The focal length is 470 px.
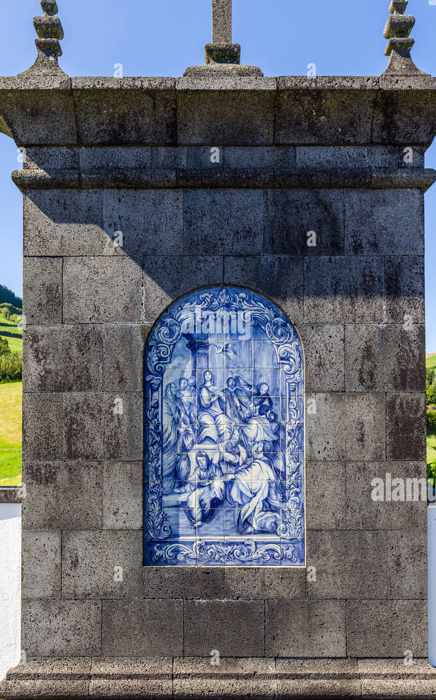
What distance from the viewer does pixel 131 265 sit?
423 centimetres

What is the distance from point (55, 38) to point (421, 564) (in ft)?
18.9

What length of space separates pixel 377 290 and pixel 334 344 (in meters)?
0.63

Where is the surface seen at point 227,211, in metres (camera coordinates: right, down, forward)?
(0.09, -1.26, 4.25)

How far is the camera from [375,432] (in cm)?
415

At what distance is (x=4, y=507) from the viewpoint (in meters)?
4.25

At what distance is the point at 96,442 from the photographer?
413 centimetres

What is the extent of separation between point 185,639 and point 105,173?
13.6 feet

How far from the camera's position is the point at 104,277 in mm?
4230

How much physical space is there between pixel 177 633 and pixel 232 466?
1.48 m

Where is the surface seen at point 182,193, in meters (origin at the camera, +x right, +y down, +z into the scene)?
(-0.32, -1.42, 4.25)

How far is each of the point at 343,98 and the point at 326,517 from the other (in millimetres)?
3693

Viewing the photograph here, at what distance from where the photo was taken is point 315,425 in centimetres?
417

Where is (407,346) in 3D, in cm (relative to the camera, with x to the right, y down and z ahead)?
(170, -3, 419)

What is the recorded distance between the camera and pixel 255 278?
421cm

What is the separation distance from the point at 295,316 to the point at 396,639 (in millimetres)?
2922

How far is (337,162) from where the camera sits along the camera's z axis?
428 cm

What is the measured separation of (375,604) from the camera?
4046 mm
